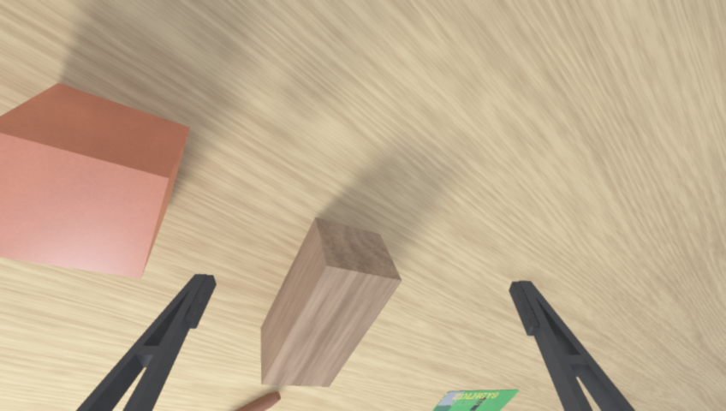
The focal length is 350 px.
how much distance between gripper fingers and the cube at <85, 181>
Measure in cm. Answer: 8.6
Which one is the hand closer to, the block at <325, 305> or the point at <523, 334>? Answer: block at <325, 305>
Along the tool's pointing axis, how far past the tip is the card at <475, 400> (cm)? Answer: 7.2
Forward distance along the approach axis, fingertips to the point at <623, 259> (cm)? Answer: 10.1
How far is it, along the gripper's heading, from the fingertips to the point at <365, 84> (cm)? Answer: 5.5
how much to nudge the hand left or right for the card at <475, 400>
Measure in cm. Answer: right 10.2
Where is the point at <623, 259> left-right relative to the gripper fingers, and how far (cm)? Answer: right 18.7
